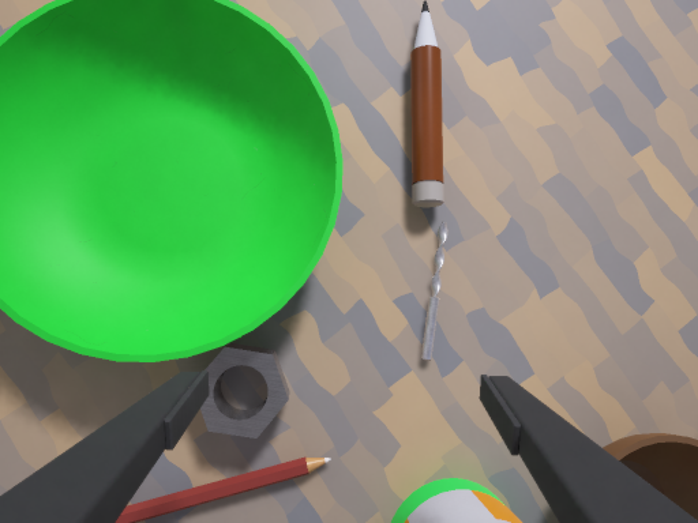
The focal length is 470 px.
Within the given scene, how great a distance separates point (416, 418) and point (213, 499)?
4.17 inches

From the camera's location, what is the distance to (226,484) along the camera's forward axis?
0.23 m

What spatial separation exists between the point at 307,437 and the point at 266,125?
0.16 metres

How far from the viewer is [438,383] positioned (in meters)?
0.25

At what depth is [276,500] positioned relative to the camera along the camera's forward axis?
0.23 metres

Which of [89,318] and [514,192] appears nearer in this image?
[89,318]

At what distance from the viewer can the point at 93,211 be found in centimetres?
23.2

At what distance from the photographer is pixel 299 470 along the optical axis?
22.8 cm

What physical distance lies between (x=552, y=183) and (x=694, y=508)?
183 mm

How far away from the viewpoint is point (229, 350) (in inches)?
8.56

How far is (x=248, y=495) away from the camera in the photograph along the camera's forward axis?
23.3cm

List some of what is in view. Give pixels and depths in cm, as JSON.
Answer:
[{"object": "nut", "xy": [236, 417], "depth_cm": 21.9}, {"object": "marker", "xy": [427, 116], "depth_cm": 24.1}, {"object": "bowl", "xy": [158, 175], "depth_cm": 23.7}, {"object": "pencil", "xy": [220, 489], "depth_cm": 22.4}]

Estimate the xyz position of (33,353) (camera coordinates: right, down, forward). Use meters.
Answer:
(-0.153, 0.045, 0.228)

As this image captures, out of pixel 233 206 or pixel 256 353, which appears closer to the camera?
pixel 256 353

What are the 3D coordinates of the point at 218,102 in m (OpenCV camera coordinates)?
(-0.067, -0.081, 0.241)

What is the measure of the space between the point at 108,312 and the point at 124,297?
0.01m

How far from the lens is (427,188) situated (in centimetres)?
23.8

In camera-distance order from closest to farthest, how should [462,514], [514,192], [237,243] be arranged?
1. [462,514]
2. [237,243]
3. [514,192]
